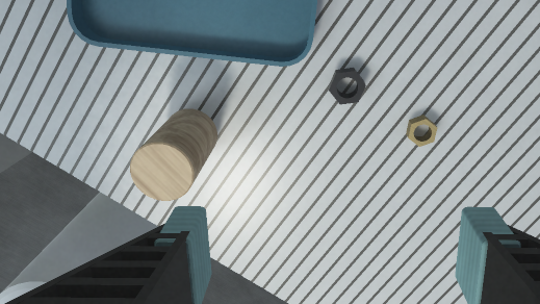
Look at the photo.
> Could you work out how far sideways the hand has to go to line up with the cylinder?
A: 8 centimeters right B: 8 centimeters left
B
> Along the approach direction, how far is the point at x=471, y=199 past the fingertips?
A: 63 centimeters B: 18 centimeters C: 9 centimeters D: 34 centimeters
B
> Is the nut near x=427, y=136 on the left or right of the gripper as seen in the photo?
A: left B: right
B
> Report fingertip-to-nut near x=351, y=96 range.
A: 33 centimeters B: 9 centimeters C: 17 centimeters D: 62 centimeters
C
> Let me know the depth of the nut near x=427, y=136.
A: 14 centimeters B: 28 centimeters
B
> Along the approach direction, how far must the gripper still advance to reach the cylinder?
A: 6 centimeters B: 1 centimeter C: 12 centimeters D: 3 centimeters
C
